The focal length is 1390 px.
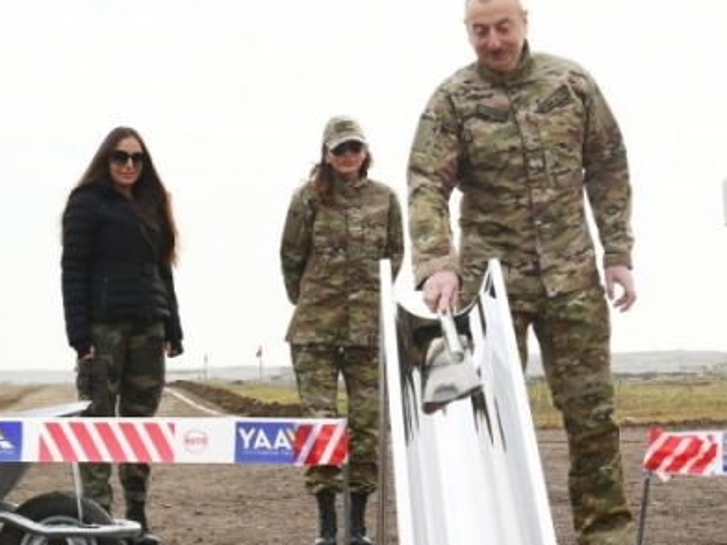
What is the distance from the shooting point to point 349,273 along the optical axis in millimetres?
6422

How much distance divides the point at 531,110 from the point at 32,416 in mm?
2002

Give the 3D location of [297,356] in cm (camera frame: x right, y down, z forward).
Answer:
(-31, 39, 650)

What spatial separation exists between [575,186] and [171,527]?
411cm

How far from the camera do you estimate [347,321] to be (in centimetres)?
641

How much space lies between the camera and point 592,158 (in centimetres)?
506

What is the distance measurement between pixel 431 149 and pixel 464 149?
5.6 inches

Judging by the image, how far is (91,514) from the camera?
5.01 meters

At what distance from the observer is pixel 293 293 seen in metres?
6.65

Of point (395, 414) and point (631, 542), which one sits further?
point (631, 542)

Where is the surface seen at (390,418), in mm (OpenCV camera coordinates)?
(75, 402, 3842)

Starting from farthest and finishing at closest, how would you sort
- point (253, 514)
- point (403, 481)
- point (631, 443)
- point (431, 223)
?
point (631, 443), point (253, 514), point (431, 223), point (403, 481)

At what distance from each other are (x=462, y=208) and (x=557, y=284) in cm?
47

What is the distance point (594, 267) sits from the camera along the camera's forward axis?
16.2 ft

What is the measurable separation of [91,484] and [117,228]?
1174 mm

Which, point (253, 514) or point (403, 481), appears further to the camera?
point (253, 514)

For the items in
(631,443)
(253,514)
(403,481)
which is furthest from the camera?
(631,443)

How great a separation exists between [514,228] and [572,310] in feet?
1.16

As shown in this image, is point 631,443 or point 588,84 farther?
point 631,443

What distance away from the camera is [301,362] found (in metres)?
6.46

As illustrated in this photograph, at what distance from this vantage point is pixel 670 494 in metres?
9.81

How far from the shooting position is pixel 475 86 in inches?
195

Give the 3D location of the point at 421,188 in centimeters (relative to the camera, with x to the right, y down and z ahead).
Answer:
(20, -29, 481)
